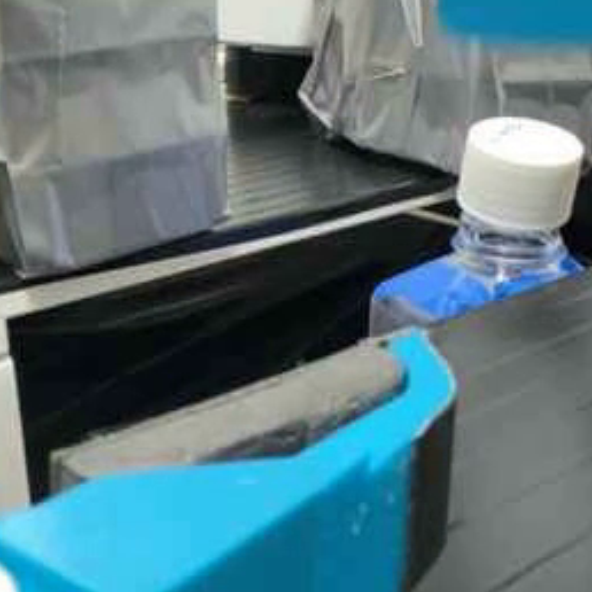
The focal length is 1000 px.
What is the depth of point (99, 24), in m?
0.323
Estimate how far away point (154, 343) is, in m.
0.420
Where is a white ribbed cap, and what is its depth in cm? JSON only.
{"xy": [522, 164], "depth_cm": 32.7}
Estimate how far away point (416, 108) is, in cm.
44.6
